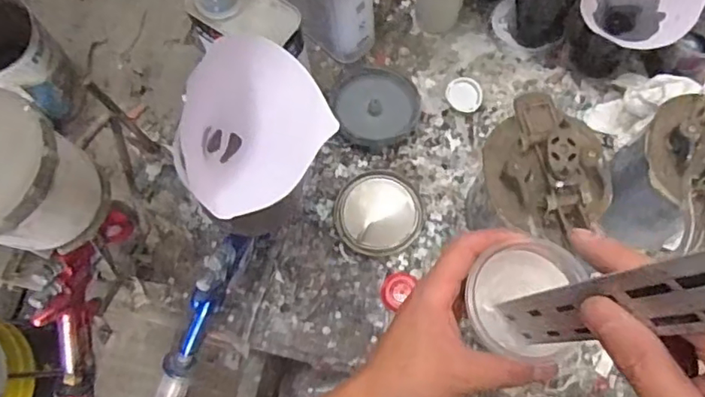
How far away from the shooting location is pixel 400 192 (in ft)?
2.09

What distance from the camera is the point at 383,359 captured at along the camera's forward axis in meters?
0.35

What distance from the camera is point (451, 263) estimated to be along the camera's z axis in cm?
35.5

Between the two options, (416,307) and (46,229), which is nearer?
(416,307)

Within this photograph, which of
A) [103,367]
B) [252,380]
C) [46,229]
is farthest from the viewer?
[103,367]

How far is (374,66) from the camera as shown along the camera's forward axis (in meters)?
0.70

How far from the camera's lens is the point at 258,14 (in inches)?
20.60

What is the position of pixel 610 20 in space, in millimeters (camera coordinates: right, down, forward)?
(294, -202, 646)

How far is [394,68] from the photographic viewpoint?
2.318ft

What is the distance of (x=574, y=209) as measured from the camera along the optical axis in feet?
1.55

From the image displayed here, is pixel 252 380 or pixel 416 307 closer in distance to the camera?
pixel 416 307

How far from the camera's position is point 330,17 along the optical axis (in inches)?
24.87

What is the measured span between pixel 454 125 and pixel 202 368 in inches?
39.41

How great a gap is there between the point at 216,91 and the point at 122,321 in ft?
3.68

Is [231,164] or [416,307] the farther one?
[231,164]

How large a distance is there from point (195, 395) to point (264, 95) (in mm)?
1145

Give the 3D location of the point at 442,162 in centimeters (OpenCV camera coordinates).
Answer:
(10.5, -4.3, 66.2)

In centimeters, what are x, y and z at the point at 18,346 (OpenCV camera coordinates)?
(-63.4, 28.0, 107.7)

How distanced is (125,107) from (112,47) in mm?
96

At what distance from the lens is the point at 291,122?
16.24 inches

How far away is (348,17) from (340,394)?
42.3 cm

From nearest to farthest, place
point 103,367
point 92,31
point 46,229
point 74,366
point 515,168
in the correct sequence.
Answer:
point 46,229 → point 515,168 → point 74,366 → point 92,31 → point 103,367

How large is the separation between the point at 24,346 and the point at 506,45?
102.9cm
